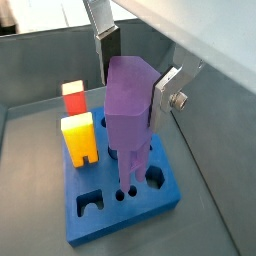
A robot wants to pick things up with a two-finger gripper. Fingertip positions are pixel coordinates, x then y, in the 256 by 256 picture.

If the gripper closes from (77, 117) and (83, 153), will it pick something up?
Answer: Yes

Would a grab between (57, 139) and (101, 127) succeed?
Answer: Yes

